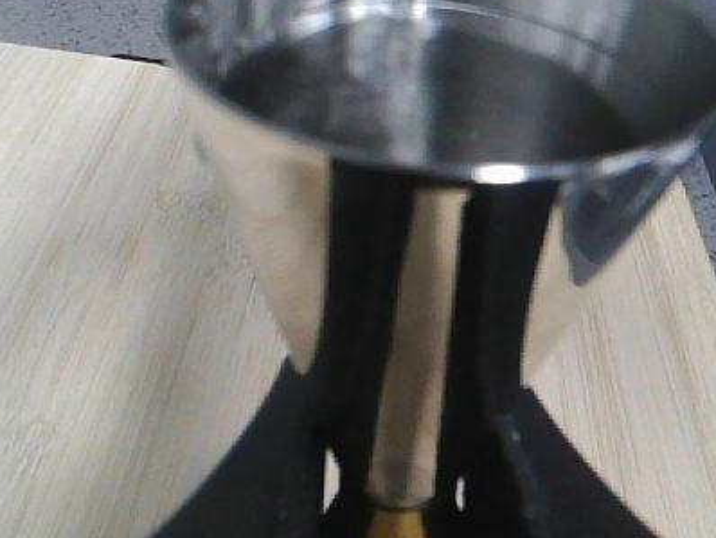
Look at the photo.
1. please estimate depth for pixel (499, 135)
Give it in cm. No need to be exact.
11
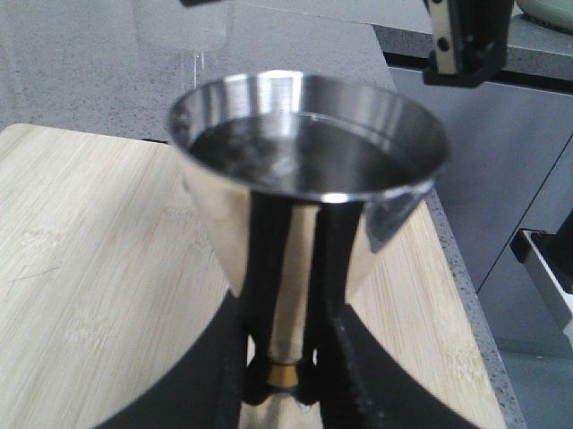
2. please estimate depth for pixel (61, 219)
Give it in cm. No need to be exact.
23
